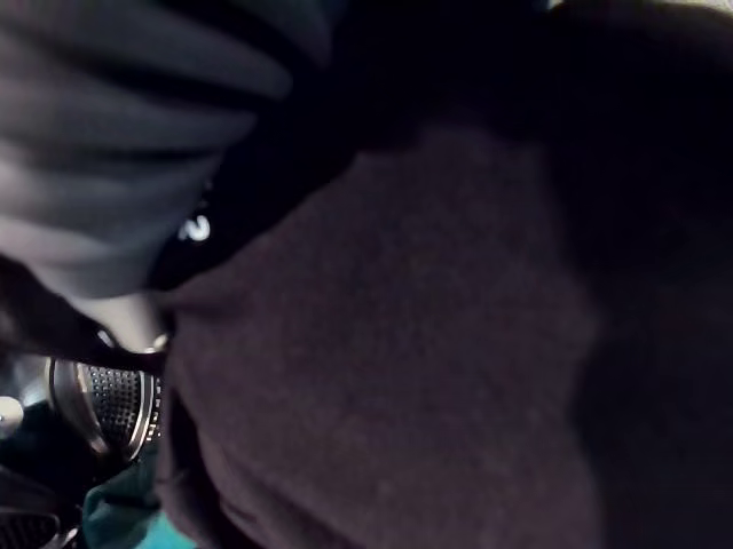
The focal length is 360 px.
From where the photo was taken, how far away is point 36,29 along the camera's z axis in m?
0.060

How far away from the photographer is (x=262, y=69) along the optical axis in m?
0.067

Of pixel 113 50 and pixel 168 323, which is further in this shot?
pixel 168 323

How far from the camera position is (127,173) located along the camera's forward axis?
6.5 centimetres

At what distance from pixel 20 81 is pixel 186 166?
0.105ft

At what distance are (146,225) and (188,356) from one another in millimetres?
45

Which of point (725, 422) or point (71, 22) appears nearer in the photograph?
point (71, 22)

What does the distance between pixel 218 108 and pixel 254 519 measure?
10.1 cm

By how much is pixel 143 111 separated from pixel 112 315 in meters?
0.049

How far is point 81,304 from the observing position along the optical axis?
0.082 meters

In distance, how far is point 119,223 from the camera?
70 millimetres

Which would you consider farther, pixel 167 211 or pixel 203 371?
pixel 203 371

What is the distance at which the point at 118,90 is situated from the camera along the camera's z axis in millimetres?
65

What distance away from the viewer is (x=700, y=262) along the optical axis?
3.59 inches

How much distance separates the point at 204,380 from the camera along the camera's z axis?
0.110 meters

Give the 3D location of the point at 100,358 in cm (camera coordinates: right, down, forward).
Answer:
(-7.7, 1.9, 10.7)

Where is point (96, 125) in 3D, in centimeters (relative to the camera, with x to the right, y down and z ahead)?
(-4.9, -3.2, 6.7)

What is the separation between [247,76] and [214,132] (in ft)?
0.040

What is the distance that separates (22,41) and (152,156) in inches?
1.14

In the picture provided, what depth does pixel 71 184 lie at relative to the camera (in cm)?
6.1

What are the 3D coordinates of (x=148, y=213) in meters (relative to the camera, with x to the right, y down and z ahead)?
(-0.042, -0.016, 0.072)
